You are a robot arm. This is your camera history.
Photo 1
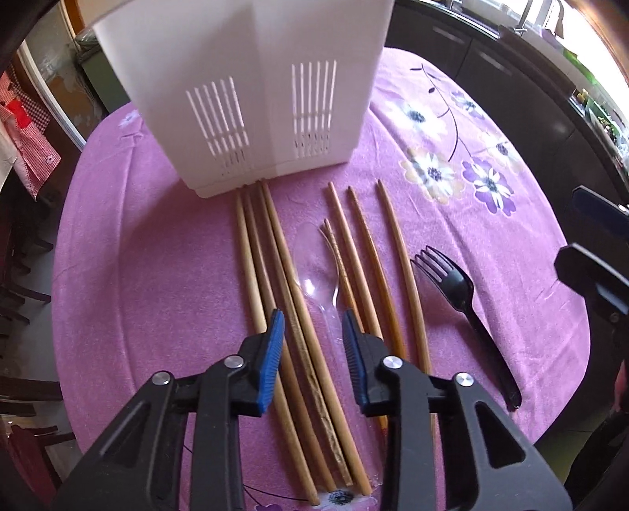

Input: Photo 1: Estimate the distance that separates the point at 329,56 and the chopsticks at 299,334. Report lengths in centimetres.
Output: Around 15.5 cm.
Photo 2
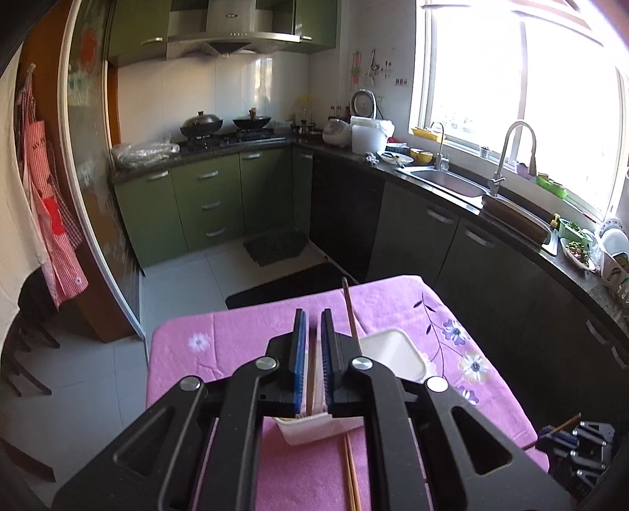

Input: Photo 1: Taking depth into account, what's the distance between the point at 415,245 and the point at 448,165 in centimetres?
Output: Around 9.9 cm.
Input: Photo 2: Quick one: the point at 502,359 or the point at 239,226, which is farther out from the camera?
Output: The point at 239,226.
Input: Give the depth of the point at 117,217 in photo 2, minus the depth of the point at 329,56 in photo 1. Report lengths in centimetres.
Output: 107.7 cm.
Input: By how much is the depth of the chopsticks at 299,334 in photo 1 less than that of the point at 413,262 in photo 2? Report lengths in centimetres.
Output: 89.5 cm.
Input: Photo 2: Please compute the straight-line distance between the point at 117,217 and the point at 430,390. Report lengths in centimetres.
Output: Around 171.6 cm.
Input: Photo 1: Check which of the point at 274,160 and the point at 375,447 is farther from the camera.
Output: The point at 274,160.
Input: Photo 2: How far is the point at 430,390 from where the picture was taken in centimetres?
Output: Around 6.2 cm.
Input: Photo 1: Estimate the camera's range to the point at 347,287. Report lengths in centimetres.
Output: Around 15.0 cm.
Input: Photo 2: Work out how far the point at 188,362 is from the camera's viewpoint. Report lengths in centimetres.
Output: Around 33.8 cm.
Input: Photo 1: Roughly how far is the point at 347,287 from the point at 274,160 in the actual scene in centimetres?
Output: Around 9.9 cm.
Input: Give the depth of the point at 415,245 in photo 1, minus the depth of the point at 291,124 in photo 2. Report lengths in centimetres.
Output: -165.8 cm.
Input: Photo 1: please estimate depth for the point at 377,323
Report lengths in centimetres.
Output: Around 14.1 cm.
